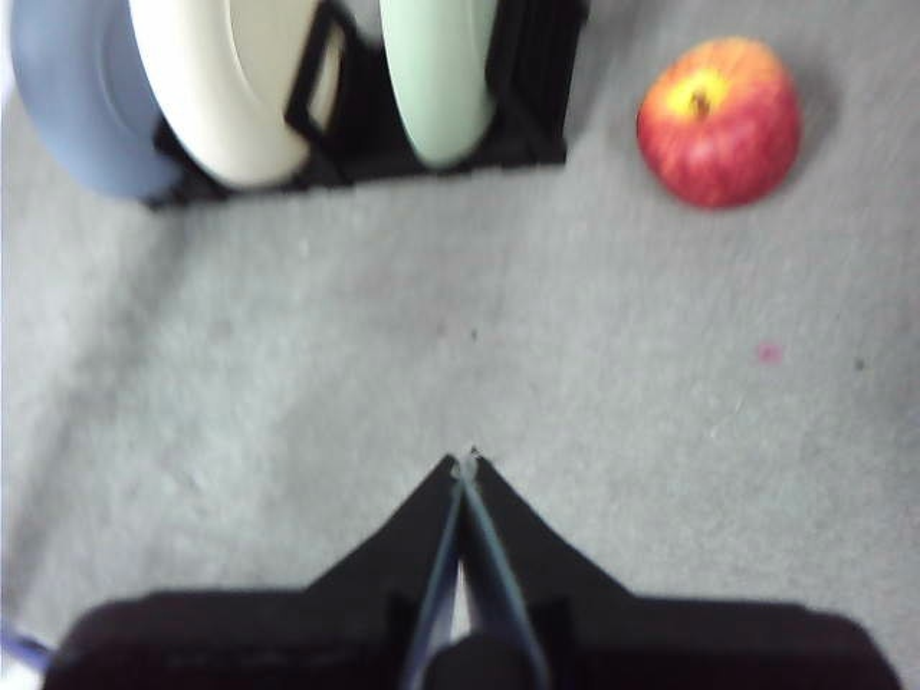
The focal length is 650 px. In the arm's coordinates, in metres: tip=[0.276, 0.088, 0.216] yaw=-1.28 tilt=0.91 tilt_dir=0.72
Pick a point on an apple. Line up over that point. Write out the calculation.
Apple: pixel (719, 122)
Going straight down, the gripper lands at: (675, 567)
Offset right in the image ≈ 0.056 m
Offset up in the image ≈ 0.175 m
Image right, in the arm's axes = (cos(yaw), sin(yaw)) = (cos(-1.28), sin(-1.28)) = (0.287, -0.958)
Image up, in the arm's axes = (-sin(yaw), cos(yaw)) = (0.958, 0.287)
Move = offset right * image right + offset up * image up = 0.056 * (0.287, -0.958) + 0.175 * (0.958, 0.287) = (0.184, -0.003) m
Goal = tip + move = (0.276, 0.088) + (0.184, -0.003) = (0.460, 0.085) m
Length of the move = sqrt(0.184^2 + (-0.003)^2) = 0.184 m
Lined up before moving (within 0.02 m)? 0.184 >= 0.02, so no
